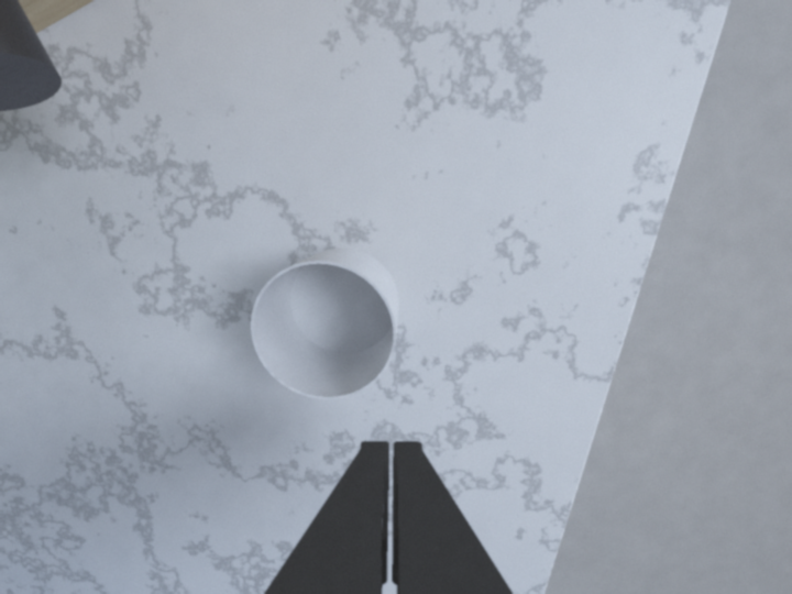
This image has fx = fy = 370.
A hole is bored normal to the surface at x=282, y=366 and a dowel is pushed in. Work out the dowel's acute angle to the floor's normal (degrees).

89

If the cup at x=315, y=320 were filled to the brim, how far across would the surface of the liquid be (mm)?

52

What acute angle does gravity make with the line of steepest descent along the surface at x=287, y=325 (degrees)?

1

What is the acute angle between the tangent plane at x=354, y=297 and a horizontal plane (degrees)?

0

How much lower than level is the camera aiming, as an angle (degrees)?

75

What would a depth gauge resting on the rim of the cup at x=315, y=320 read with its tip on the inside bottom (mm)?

40

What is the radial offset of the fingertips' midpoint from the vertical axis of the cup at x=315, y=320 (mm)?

42

